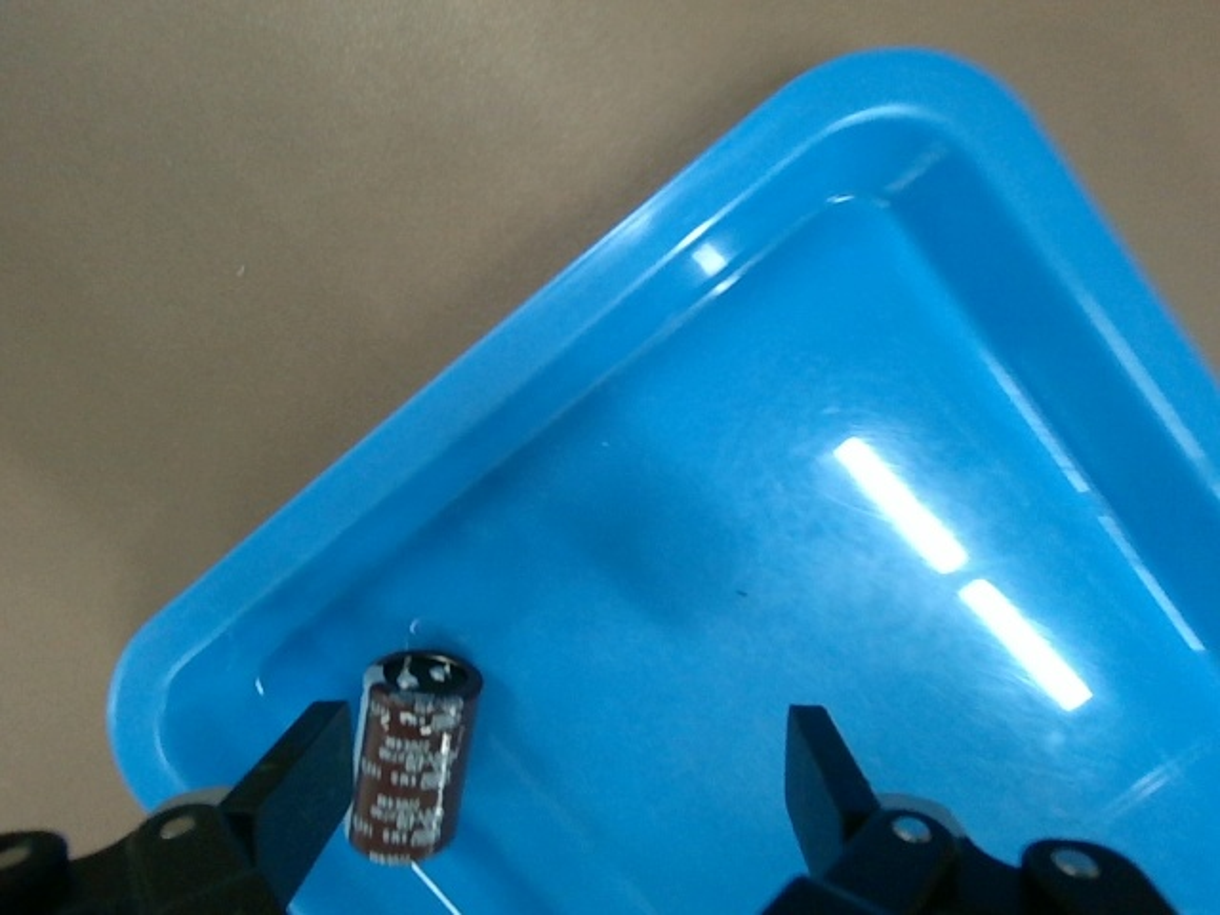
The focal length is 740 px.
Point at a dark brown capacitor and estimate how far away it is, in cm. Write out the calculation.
Pixel: (412, 757)
Edges: (390, 864), (428, 650)
Size in pixels = √((428 − 390)² + (864 − 650)²) = 217 px
True size ≈ 5.3 cm
Distance from the camera = focal length × true size ÷ size in pixels = 740 × 5.3 ÷ 217 = 18.1 cm
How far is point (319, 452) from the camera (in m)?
0.201
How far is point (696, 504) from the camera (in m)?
0.195
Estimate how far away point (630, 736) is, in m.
0.207
